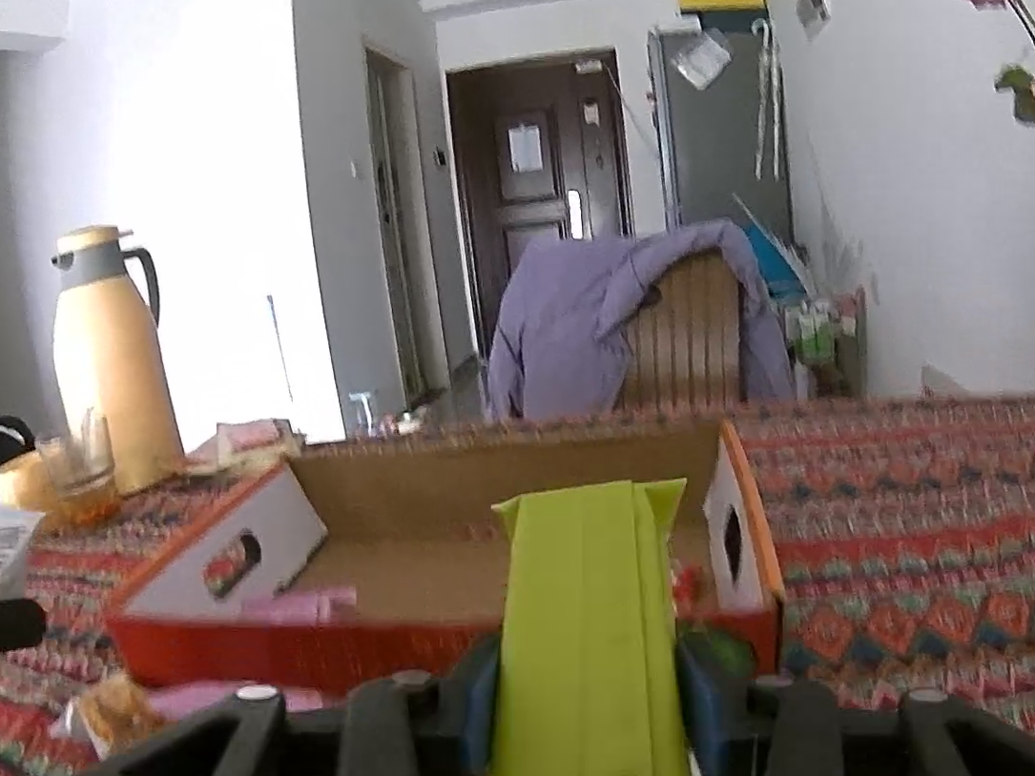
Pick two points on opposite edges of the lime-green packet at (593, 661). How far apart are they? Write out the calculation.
True size ≈ 3.1 cm
Edges: (498, 664), (675, 660)
Apparent size = √((675 − 498)² + (664 − 660)²) = 177 px
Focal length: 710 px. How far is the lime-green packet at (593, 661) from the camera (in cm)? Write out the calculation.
Distance = focal length × true size ÷ apparent size = 710 × 3.1 ÷ 177 = 12.4 cm
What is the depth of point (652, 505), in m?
0.17
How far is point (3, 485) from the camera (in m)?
0.58
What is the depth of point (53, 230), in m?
2.62
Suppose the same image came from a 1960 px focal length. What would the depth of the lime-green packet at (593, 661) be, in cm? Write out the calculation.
Distance = focal length × true size ÷ apparent size = 1960 × 3.1 ÷ 177 = 34.3 cm
